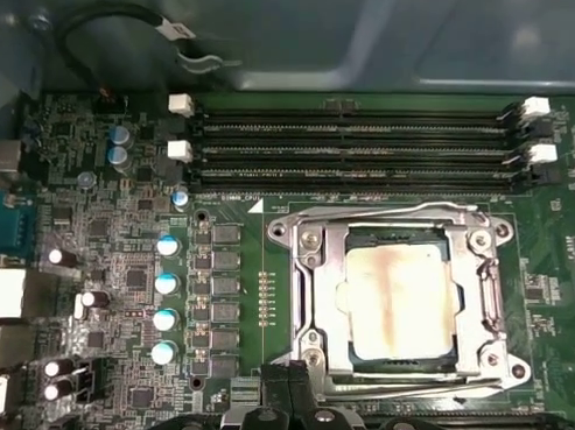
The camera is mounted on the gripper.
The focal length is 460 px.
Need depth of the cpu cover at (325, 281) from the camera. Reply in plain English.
18.4 centimeters from the camera.
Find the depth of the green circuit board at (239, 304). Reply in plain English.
It's 18.4 centimeters away.
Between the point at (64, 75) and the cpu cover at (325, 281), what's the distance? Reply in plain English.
Around 13.5 centimeters.
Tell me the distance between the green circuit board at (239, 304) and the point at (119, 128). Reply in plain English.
I get 8.8 centimeters.
